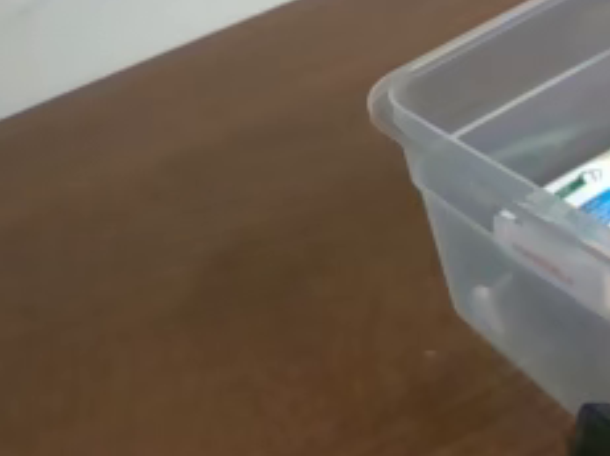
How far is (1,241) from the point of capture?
18.41 inches

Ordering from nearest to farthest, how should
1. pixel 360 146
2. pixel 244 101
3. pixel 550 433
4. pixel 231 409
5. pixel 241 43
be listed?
pixel 550 433, pixel 231 409, pixel 360 146, pixel 244 101, pixel 241 43

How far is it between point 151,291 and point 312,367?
98 millimetres

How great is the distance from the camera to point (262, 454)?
1.027 feet

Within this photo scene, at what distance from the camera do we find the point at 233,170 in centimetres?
46.6

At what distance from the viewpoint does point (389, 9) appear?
0.578 m

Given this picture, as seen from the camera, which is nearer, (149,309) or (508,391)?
(508,391)

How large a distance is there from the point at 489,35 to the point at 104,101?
0.337 m

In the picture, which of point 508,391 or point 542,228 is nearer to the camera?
point 542,228

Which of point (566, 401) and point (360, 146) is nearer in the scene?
point (566, 401)

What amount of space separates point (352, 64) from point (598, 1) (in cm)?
21.6

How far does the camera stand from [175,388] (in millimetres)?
348

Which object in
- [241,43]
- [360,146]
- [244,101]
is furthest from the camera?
[241,43]

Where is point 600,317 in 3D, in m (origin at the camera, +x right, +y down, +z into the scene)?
(0.075, 0.023, 0.243)

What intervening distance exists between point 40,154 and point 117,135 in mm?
54

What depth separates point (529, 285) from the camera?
10.58 inches

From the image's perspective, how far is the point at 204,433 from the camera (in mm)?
326

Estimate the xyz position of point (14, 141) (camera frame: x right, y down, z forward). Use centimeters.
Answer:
(-20.0, -5.9, 56.7)

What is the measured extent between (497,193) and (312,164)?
0.704ft

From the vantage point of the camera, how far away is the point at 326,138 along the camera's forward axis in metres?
0.471

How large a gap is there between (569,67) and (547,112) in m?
0.018

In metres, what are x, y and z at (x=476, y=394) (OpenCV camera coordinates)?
(0.057, 0.056, 0.315)

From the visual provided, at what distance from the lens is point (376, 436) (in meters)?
0.309
